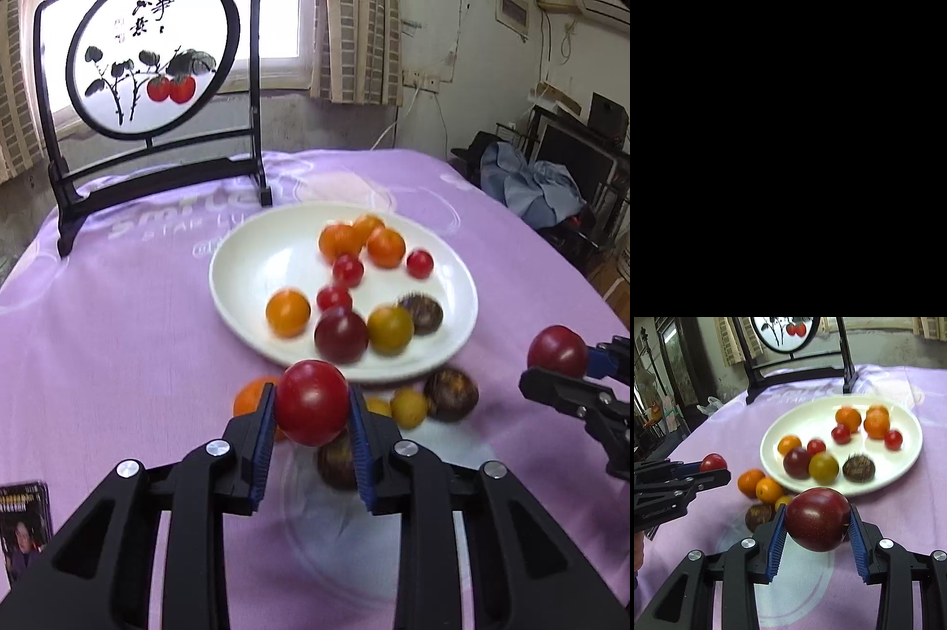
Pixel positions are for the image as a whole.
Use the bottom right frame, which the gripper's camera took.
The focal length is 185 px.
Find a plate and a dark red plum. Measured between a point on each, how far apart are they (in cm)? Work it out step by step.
Plate: pixel (793, 426), depth ≈ 35.7 cm
Dark red plum: pixel (817, 519), depth ≈ 9.6 cm
Difference across the image ≈ 11.2 cm
Depth difference = 35.7 − 9.6 = 26.1 cm
Straight-line distance = √(difference across the image² + depth difference²) = √(11.2² + 26.1²) = 28.4 cm
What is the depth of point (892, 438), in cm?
25.0
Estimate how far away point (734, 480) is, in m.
0.30
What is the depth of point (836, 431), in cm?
28.5
